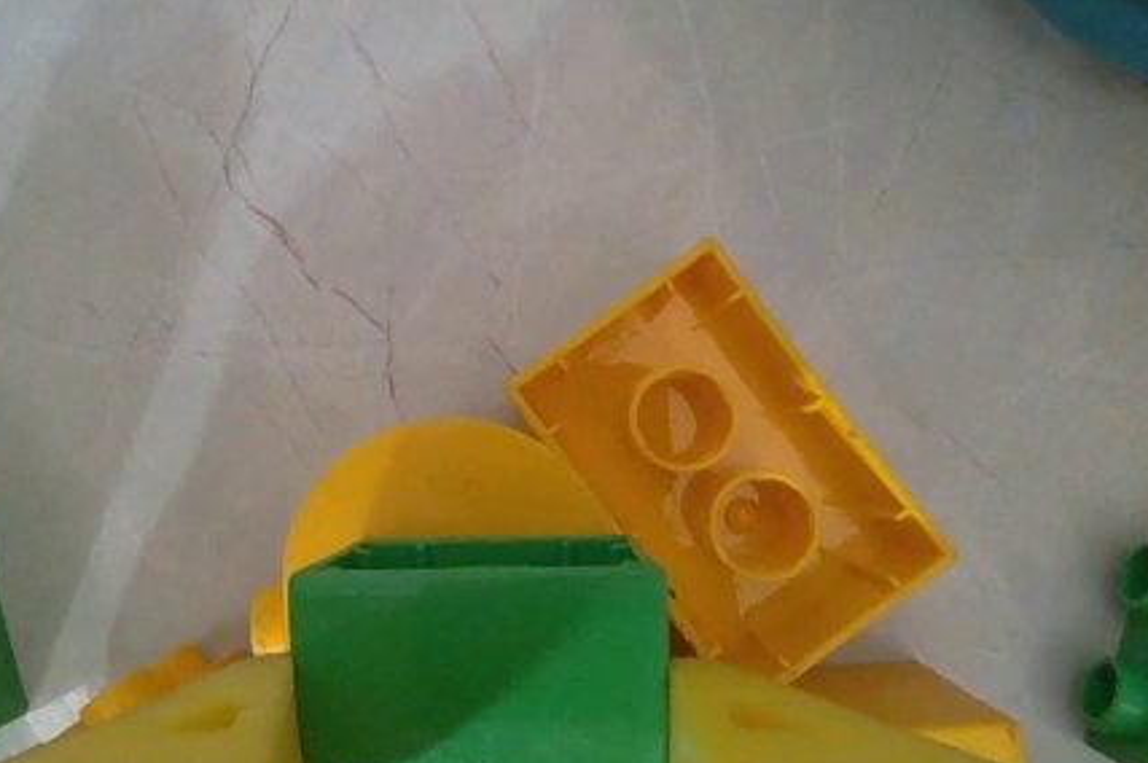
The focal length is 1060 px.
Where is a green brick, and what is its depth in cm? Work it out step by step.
Location: (482, 683)
Edges: (297, 699), (668, 699)
Size in pixels = 668 - 297 = 371 px
Physical size ≈ 3.0 cm
Distance from the camera = focal length · physical size / size in pixels = 1060 · 3.0 / 371 = 8.6 cm
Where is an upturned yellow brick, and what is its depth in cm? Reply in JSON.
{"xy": [729, 482], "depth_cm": 12.6}
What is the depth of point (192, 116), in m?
0.160
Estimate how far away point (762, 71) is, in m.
0.153
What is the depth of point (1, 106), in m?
0.162
